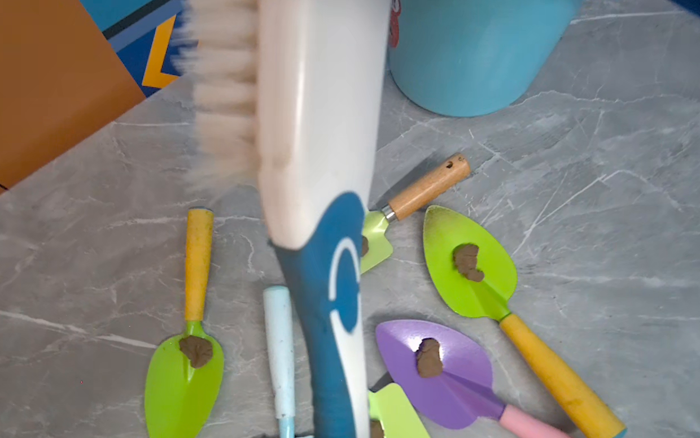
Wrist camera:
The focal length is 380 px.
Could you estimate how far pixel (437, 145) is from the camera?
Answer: Around 0.418 m.
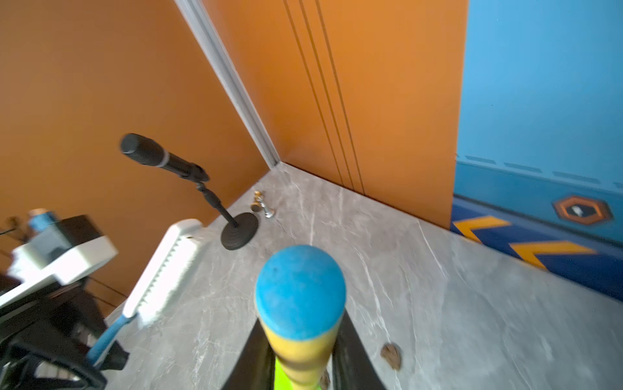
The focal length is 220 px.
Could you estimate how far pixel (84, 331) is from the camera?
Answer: Around 0.219 m.
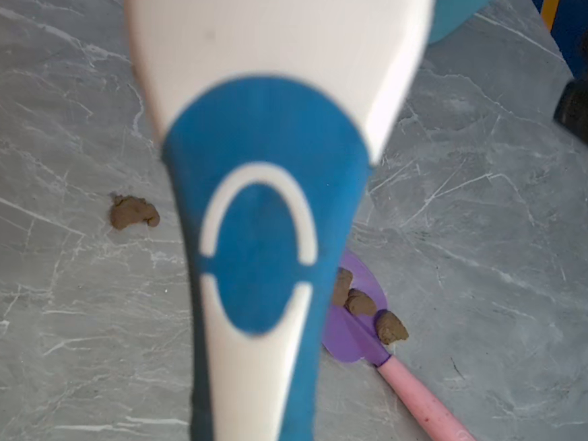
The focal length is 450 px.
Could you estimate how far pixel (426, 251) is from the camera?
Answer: Around 0.422 m.
